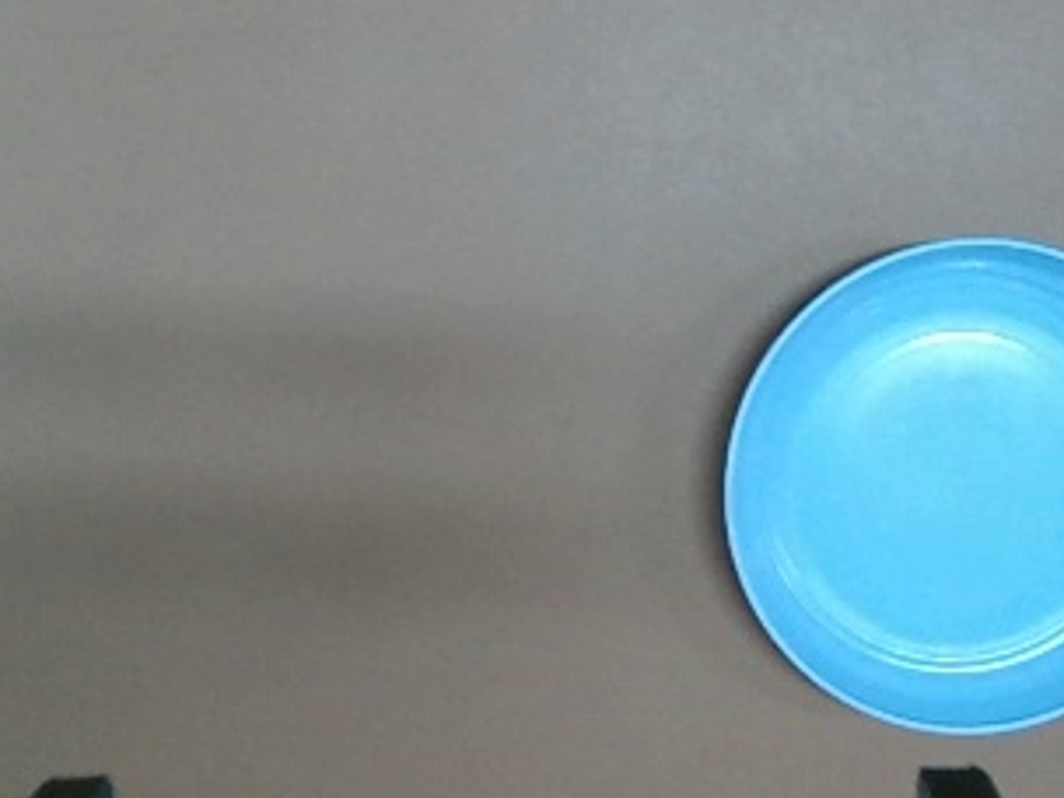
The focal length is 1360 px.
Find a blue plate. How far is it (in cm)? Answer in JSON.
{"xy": [971, 449], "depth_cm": 54.6}
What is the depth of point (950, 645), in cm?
55.2
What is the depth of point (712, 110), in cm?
53.6
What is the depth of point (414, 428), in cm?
54.3
